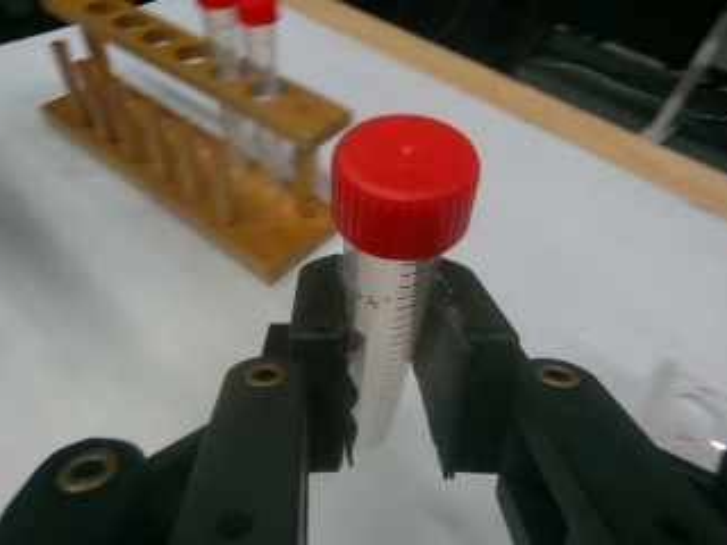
Q1. how far between the surface at [151, 428] and the red cap @ [407, 180]
No need to be exact. Say it as you would aloud.
A1. Twenty-one centimetres

Q2. Guess how far the surface at [151, 428] is from the lens. No need to be exact. Say it as you would aloud.
A2. Twenty-two centimetres

Q3. Which is farther away in this picture, the red cap @ [407, 180] or the surface at [37, 325]?
A3. The surface at [37, 325]

